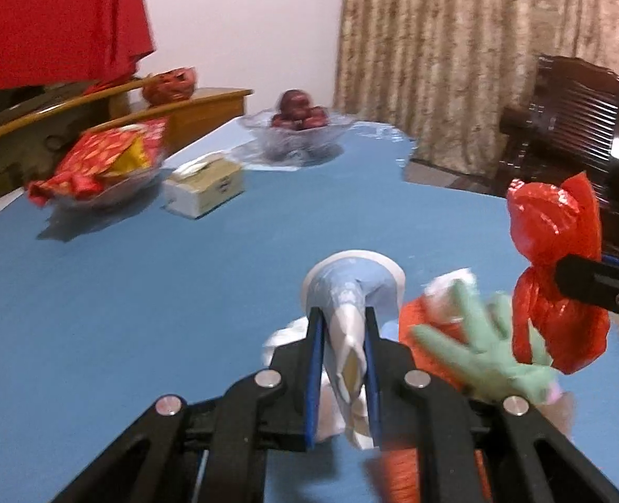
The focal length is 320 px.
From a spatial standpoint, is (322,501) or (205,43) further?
(205,43)

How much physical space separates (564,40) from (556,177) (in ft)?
3.178

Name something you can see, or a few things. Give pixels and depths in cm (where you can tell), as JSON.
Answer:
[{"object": "crumpled paper cup", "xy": [348, 311], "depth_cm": 10.5}, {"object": "bag", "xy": [543, 288], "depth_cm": 11.7}, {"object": "tissue box", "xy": [206, 186], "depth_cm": 46.8}, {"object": "worktop", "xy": [130, 295], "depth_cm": 33.8}, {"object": "crumpled white wrapper", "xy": [286, 337]}, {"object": "green rubber glove", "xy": [487, 353], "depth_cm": 20.3}]

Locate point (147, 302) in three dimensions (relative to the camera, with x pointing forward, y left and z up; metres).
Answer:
(0.330, 0.184, -0.058)

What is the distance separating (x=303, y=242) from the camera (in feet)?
1.394

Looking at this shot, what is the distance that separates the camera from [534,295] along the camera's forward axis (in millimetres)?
119

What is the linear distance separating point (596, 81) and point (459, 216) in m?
1.706

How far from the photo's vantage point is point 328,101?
2.446 m

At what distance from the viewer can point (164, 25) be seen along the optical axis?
1198mm

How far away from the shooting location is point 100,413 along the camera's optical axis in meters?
0.211

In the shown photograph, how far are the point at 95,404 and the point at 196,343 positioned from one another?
0.121 meters

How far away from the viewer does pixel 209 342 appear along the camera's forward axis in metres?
0.288

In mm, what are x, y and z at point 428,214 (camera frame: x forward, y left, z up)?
(482, -186, 58)

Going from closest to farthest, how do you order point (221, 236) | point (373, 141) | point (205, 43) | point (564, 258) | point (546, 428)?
1. point (546, 428)
2. point (564, 258)
3. point (221, 236)
4. point (373, 141)
5. point (205, 43)

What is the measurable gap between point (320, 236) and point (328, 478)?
0.311 m

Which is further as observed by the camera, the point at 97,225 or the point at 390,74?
the point at 390,74

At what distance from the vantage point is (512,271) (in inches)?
14.20

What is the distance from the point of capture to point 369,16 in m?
1.965
